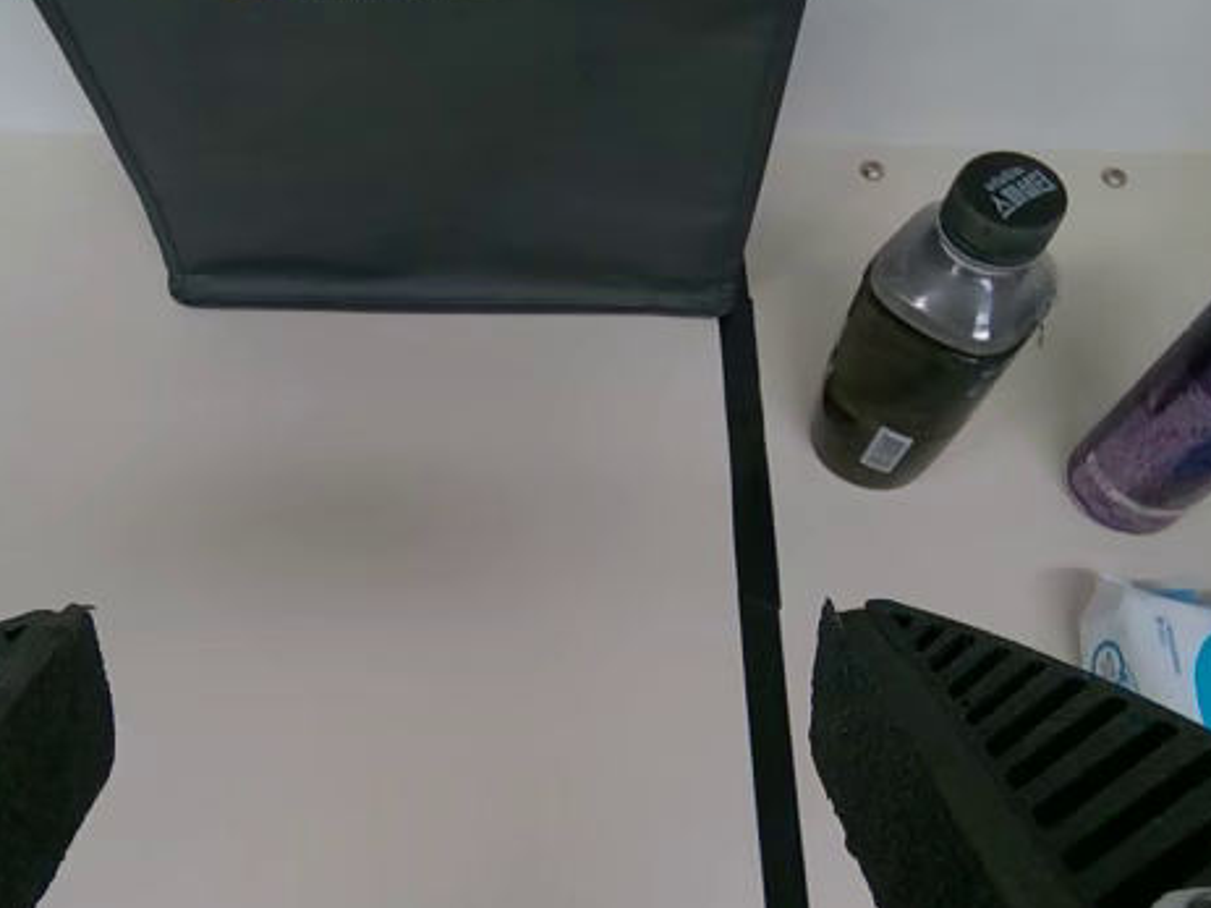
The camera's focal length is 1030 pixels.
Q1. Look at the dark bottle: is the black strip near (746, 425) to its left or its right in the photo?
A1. Left

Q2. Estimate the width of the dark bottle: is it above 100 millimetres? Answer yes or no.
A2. No

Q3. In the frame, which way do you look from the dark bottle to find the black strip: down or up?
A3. Down

